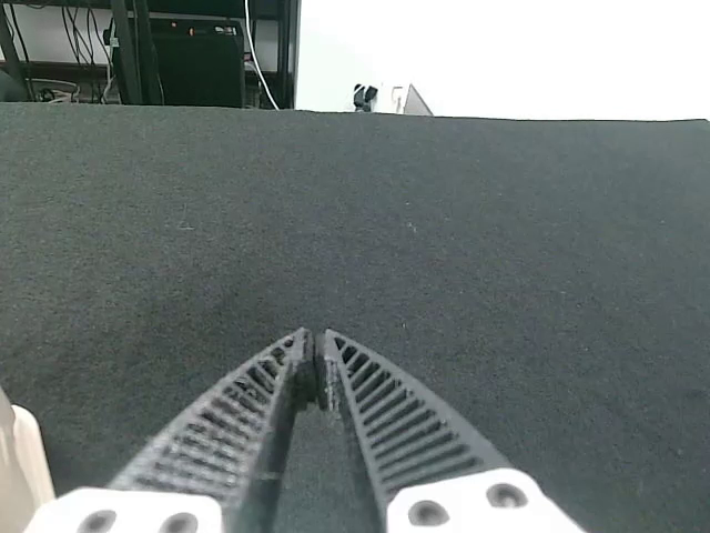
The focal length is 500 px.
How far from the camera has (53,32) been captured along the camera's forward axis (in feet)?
5.462

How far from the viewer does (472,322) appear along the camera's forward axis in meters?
0.315

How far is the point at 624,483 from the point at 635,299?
0.147 meters

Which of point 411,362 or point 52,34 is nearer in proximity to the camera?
point 411,362

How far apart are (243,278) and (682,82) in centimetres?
105.9

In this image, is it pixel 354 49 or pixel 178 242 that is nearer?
pixel 178 242

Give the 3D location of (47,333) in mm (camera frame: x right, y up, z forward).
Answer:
(-167, -41, 280)

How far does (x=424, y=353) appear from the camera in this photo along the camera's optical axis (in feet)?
0.967

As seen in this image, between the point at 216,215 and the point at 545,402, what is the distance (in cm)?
24.9

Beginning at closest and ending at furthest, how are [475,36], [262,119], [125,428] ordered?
1. [125,428]
2. [262,119]
3. [475,36]

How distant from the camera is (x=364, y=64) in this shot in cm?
157.8

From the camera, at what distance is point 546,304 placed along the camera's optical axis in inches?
13.16

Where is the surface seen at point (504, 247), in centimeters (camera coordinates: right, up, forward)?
(11.6, 0.9, 37.6)

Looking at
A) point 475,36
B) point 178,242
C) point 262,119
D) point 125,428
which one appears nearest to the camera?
point 125,428

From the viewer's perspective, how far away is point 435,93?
4.722 feet

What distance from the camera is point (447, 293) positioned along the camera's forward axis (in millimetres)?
332

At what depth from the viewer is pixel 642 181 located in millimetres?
470

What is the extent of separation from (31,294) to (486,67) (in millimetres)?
1231

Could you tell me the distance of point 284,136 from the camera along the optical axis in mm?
460

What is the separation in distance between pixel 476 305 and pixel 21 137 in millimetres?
384

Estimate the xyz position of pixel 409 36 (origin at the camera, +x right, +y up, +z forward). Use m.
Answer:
(0.170, 0.621, 1.410)

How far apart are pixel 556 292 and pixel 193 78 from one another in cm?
149.2

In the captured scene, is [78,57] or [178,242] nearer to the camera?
[178,242]
